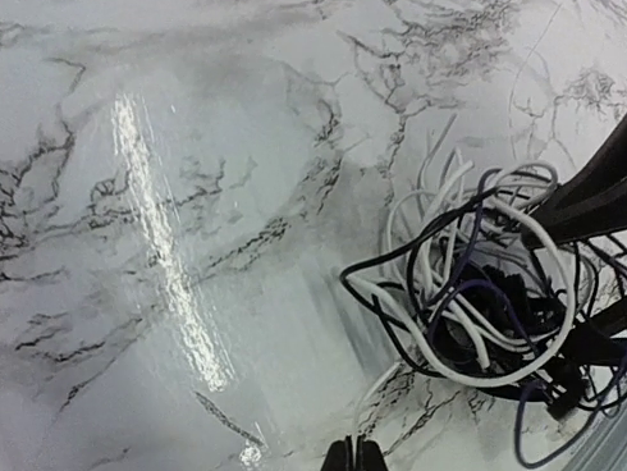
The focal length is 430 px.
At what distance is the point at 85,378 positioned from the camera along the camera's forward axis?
0.386ft

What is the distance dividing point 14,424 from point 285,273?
10.7 cm

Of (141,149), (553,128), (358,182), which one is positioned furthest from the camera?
(553,128)

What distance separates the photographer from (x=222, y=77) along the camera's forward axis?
15.7cm

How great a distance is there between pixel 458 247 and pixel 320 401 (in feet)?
0.264

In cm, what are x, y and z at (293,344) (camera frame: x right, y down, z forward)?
(-0.7, 3.8, 14.7)

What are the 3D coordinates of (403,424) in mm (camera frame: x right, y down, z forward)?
(35, 75, 157)

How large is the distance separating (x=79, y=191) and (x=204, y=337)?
63 millimetres

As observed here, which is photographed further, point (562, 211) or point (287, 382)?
point (287, 382)

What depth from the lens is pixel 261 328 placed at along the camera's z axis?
0.144m

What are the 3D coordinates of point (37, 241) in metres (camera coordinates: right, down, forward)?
(-0.089, 0.002, 0.120)

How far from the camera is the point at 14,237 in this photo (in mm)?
117

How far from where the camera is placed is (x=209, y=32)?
0.518ft

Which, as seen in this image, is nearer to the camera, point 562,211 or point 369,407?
point 562,211

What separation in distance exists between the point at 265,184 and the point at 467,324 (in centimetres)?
8.7

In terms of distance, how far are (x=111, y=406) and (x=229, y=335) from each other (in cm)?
4.6

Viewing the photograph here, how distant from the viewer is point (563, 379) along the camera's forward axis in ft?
0.457

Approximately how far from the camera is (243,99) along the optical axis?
0.520ft

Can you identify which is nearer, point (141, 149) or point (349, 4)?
point (141, 149)

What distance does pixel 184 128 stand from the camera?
14.7 cm

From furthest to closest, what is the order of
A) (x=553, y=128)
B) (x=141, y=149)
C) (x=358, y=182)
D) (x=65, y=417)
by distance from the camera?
(x=553, y=128), (x=358, y=182), (x=141, y=149), (x=65, y=417)

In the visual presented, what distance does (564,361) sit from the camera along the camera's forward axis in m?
0.141

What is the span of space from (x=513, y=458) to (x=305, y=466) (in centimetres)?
11.1
